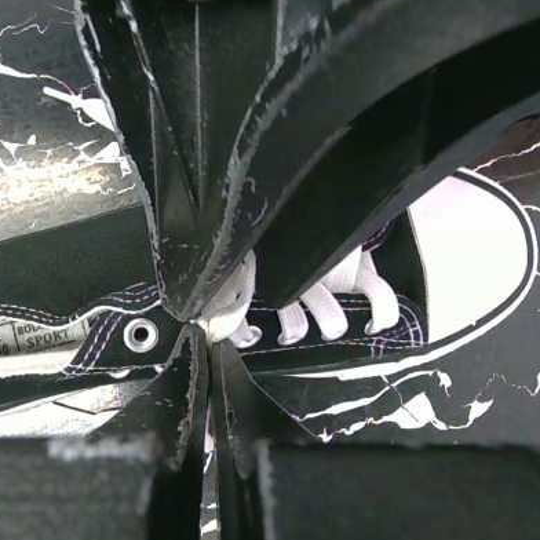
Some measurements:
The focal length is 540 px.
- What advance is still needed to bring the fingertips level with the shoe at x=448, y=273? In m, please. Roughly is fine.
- Approximately 0.05 m.
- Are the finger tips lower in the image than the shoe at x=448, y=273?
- Yep.
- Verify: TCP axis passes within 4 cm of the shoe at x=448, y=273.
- Nope.
